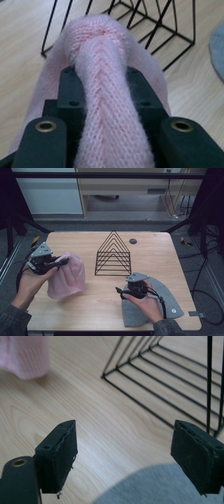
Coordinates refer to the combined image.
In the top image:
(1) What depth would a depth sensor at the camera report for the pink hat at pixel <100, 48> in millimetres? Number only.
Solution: 97
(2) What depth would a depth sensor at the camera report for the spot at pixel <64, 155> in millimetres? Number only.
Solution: 61
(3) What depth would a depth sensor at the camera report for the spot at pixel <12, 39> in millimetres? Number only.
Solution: 417
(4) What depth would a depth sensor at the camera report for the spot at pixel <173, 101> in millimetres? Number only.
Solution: 362
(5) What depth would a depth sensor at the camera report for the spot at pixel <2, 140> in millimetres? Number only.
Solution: 310
